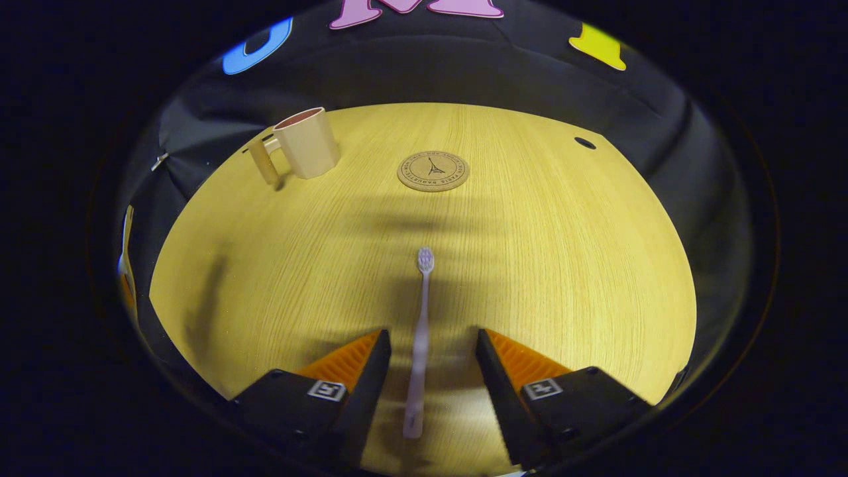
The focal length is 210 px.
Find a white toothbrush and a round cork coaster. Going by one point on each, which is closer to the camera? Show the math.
White toothbrush: pixel (419, 352), depth ≈ 13.6 cm
Round cork coaster: pixel (431, 171), depth ≈ 25.1 cm
Comparison: 13.6 < 25.1
Answer: white toothbrush
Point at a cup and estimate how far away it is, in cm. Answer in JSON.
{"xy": [305, 140], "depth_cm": 20.8}
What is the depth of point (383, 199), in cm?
22.7
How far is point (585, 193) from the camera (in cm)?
23.2
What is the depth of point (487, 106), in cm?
42.0
